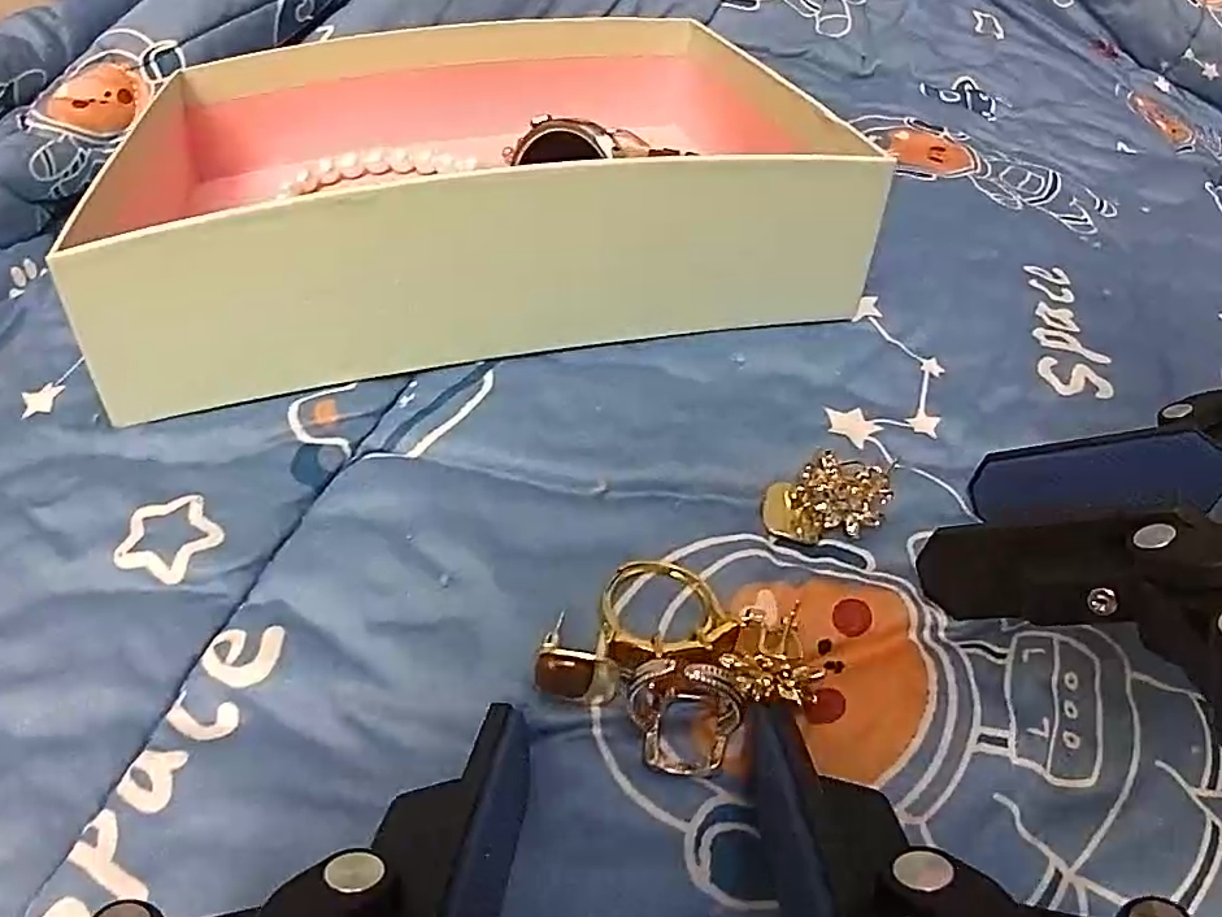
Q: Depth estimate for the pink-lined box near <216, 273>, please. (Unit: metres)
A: about 0.145 m
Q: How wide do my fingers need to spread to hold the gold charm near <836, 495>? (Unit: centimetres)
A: about 2.5 cm
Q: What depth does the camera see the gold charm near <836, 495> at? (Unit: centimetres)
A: about 16.3 cm
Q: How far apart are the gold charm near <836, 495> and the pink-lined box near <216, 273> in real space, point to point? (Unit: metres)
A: about 0.140 m
